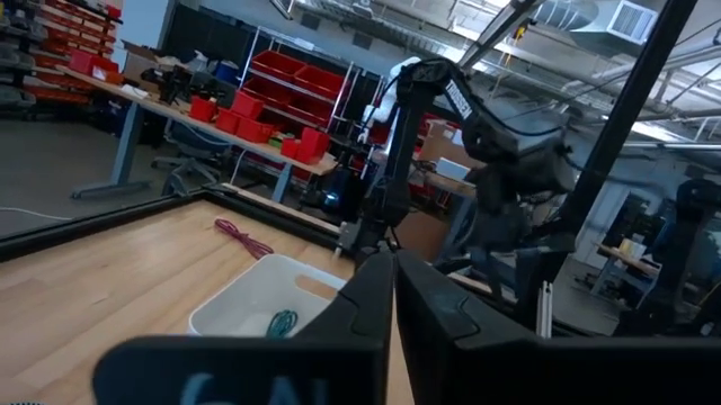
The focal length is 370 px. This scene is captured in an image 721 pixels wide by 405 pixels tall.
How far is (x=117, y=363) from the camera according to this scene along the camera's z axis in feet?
0.108

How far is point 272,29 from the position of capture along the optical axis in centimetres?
479.0

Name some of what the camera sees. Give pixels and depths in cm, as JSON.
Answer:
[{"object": "tray", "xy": [243, 298], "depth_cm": 40.8}]

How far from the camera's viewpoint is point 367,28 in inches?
187.92

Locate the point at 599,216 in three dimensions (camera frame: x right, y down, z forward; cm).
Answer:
(302.8, 13.8, 462.4)

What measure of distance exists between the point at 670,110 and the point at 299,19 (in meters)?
4.414

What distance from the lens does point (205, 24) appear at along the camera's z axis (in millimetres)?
4464

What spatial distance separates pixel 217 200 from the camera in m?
0.839

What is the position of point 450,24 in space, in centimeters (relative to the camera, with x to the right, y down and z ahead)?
(99.1, -207.0, 412.7)

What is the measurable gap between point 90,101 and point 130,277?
4.558 meters

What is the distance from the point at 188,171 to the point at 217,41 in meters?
2.000

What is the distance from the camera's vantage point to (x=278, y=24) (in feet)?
15.704

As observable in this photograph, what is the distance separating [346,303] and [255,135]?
241.2 cm

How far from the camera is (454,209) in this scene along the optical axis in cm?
266.8

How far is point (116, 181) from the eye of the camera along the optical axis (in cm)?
277.2

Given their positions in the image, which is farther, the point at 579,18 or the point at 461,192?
the point at 579,18

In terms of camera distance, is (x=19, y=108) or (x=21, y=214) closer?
(x=21, y=214)

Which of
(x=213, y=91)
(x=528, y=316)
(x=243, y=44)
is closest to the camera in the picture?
(x=528, y=316)
